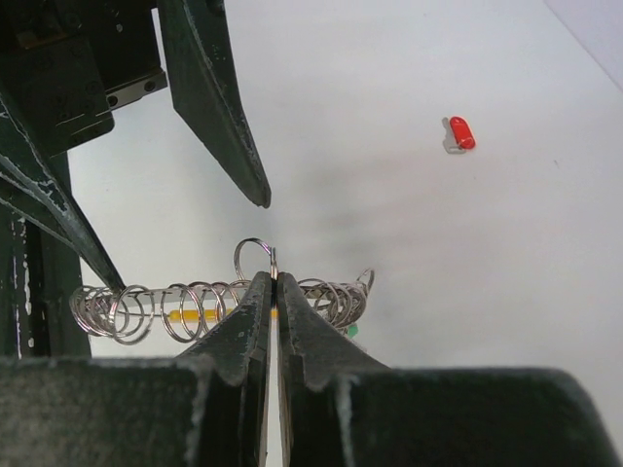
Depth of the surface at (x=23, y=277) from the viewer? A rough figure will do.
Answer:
From the viewpoint of this photo, the surface at (x=23, y=277) is 0.32 m away.
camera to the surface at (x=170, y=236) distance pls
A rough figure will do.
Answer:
Measured from the camera, the surface at (x=170, y=236) is 0.37 m away.
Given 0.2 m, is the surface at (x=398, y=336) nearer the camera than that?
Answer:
no
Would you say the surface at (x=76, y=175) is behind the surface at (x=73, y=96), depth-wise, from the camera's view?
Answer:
yes
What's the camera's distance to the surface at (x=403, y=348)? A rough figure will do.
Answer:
In this image, the depth of the surface at (x=403, y=348) is roughly 0.36 m.
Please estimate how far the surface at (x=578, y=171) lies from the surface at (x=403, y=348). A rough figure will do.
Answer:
The distance from the surface at (x=578, y=171) to the surface at (x=403, y=348) is 0.32 m.
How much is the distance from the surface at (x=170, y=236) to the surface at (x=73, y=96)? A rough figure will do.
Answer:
The Euclidean distance from the surface at (x=170, y=236) to the surface at (x=73, y=96) measures 0.21 m.
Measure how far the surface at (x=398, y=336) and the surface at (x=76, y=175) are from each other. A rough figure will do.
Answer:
The real-world distance between the surface at (x=398, y=336) and the surface at (x=76, y=175) is approximately 0.33 m.
